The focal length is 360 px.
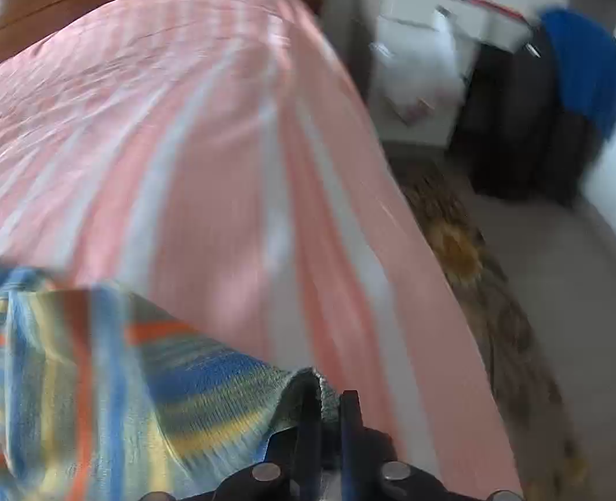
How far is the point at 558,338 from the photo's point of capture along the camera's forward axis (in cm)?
96.9

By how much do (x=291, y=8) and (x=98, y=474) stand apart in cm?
140.9

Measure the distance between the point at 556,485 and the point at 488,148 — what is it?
1400 millimetres

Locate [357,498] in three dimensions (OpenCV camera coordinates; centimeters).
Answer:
(1.0, 5.1, 6.0)

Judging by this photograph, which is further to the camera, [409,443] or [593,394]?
[593,394]

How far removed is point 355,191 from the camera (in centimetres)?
43.8

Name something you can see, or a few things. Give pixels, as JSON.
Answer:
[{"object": "blue garment", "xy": [590, 68]}]

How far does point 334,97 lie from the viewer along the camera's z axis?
72.2cm

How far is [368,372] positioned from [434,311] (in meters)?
0.10

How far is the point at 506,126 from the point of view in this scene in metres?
1.31

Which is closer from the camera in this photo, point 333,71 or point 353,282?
point 353,282

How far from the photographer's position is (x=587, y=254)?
1328 millimetres

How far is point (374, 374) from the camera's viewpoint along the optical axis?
246 mm

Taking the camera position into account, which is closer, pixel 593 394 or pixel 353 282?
pixel 353 282

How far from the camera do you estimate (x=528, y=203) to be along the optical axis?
153.8 cm

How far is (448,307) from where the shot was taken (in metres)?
0.32

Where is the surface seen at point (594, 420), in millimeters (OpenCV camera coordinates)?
(900, 487, 746)

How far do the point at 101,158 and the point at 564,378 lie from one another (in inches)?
50.32
